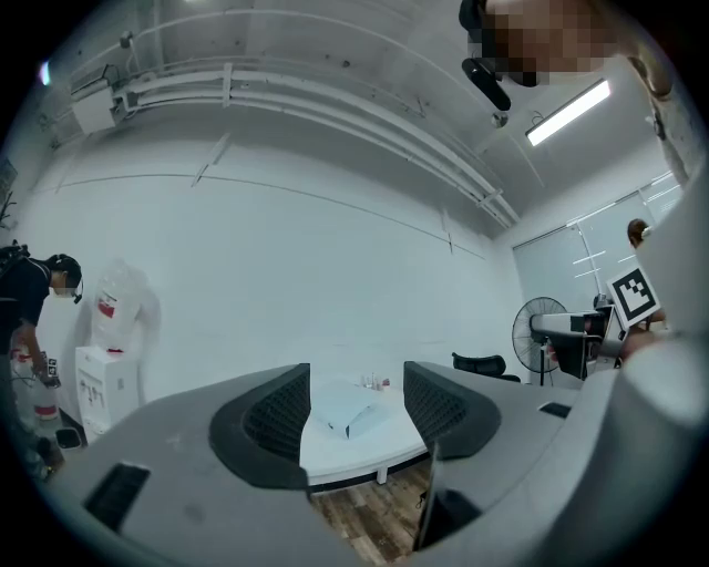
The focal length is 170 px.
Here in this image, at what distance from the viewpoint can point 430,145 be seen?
1243 millimetres

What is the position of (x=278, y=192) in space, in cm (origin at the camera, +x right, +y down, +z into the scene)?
(-59.1, -67.6, 110.5)

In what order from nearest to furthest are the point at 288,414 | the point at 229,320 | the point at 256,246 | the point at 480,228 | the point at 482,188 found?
1. the point at 288,414
2. the point at 229,320
3. the point at 256,246
4. the point at 482,188
5. the point at 480,228

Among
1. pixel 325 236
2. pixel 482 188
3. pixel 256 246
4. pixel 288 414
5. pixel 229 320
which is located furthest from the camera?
pixel 482 188

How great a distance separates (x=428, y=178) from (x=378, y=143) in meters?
1.20

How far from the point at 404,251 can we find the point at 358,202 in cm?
60.0

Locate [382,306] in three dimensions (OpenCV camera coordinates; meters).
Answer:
(0.185, 0.178, 1.188)

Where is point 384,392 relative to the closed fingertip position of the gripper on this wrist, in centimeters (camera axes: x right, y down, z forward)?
(16.0, 61.6, 78.2)

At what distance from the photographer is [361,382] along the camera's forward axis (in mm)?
971

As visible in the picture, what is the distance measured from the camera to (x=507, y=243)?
2167 millimetres

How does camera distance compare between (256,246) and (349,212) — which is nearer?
(256,246)

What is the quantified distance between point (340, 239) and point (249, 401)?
1213 mm

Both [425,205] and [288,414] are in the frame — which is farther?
[425,205]

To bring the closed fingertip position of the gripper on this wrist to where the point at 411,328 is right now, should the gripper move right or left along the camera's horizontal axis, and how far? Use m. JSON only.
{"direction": "right", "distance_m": 0.414}

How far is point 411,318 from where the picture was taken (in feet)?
4.14

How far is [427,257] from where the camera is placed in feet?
5.04

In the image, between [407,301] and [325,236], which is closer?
[325,236]

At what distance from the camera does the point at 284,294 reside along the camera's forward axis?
0.94m

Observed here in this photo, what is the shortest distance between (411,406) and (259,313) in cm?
97.3

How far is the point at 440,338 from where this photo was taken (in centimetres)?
132.9

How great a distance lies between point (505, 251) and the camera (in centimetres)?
219.3

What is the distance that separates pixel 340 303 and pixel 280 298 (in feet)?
1.22

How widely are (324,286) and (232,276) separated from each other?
56.3 cm

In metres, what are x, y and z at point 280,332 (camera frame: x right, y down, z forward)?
(-0.432, 0.291, 0.878)

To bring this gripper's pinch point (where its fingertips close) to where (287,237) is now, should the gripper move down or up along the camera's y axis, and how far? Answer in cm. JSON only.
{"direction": "up", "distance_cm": 34.8}

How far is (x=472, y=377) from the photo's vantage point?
0.203ft

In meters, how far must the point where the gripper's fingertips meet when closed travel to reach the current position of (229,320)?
0.99
